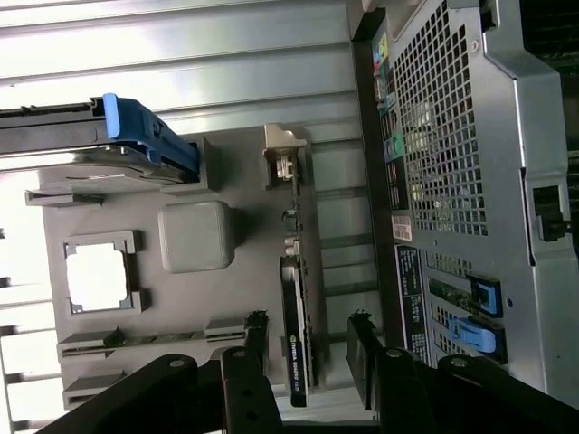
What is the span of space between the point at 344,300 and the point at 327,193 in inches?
3.56

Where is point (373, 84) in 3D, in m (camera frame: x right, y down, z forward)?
(0.066, -0.106, 0.275)

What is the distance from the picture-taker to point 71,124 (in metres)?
0.14

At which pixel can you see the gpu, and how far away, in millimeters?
(297, 348), 216 millimeters

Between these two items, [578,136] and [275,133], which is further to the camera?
[578,136]

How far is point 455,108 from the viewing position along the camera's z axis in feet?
0.55

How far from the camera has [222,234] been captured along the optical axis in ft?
0.48

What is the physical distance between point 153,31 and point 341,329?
292 mm

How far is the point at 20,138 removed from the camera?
0.443 feet

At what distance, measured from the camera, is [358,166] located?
293mm

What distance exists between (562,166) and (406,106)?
0.374 feet

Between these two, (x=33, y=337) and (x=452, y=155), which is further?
(x=33, y=337)

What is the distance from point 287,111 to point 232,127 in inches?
1.85

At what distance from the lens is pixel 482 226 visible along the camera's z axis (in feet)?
0.52

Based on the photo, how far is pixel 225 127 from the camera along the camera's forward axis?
0.960ft

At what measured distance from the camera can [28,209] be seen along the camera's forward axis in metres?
0.29

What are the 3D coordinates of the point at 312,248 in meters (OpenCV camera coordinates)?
(0.020, 0.022, 0.291)

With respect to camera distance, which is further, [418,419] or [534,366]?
[534,366]
